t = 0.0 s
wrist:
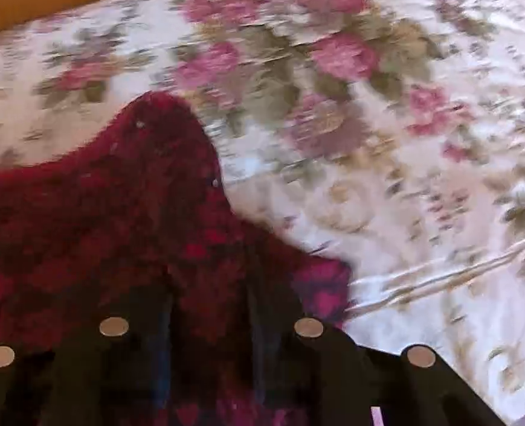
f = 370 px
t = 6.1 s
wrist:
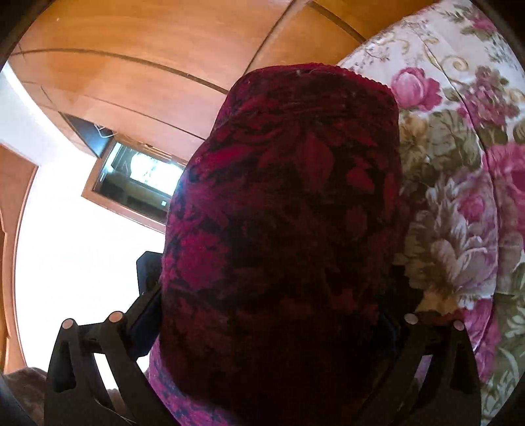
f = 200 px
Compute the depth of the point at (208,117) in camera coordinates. 73.3 cm
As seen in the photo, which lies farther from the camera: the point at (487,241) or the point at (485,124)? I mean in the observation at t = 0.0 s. the point at (485,124)
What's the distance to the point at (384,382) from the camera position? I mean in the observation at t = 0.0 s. 7.5 cm
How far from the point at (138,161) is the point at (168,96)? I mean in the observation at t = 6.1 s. 170.1 cm
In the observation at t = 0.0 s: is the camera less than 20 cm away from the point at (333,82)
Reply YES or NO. NO
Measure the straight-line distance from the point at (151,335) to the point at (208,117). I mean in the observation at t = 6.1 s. 82.3 cm
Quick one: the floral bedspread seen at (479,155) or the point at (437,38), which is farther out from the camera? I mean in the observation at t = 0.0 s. the point at (437,38)
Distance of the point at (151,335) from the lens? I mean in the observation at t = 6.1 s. 7.8 cm
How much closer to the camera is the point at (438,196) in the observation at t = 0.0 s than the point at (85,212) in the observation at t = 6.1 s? 96.3 cm
